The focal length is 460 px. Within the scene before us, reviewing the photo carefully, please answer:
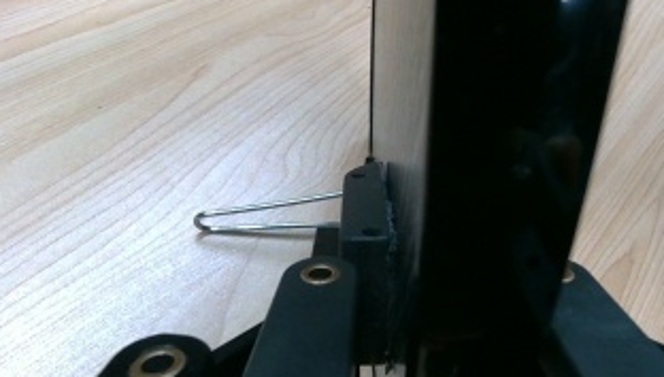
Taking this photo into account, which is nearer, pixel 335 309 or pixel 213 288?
pixel 335 309

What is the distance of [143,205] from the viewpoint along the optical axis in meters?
0.203

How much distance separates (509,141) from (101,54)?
0.823 feet

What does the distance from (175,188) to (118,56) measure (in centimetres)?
8.8

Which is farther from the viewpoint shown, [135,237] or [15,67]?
[15,67]

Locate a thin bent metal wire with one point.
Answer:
(250, 209)

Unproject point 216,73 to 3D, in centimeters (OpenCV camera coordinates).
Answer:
(-6.0, -6.0, 25.5)

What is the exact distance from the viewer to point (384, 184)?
112 mm

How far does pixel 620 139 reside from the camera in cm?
27.9

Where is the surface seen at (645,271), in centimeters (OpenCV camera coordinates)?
(16.3, 4.3, 22.2)

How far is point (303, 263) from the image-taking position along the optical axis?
8.3 centimetres

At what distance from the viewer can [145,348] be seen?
0.216ft

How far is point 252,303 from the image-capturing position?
0.185m

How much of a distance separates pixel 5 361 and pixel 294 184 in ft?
0.410

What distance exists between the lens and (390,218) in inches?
3.64

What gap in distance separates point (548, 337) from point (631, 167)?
25.4 centimetres

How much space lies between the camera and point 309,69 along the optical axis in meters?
0.270

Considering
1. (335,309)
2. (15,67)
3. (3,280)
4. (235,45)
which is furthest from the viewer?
(235,45)
